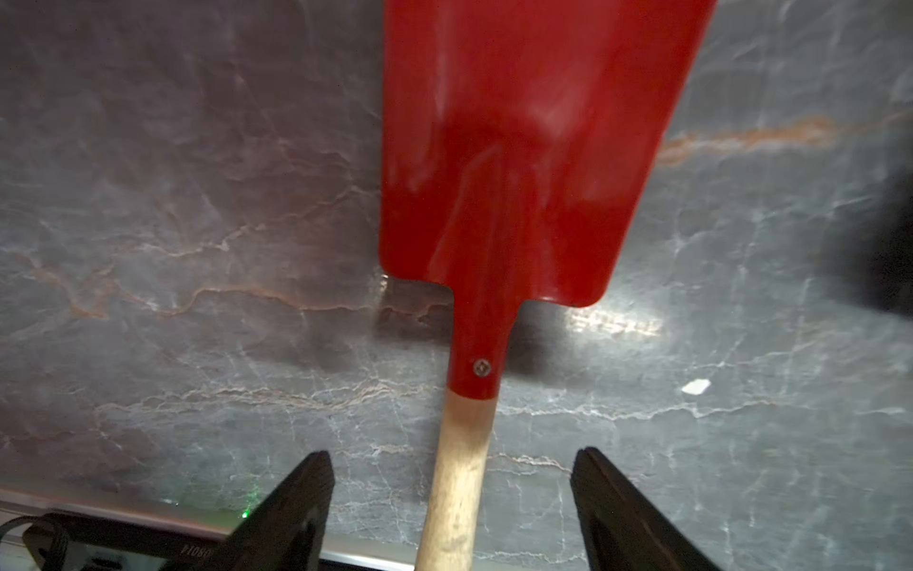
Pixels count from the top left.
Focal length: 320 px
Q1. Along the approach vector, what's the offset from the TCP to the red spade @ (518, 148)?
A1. About 25mm.

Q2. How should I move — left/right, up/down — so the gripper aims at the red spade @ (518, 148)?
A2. Right: 17mm, up: 80mm.

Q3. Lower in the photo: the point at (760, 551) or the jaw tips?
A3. The point at (760, 551).

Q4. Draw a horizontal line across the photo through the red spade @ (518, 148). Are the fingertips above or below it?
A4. Below.

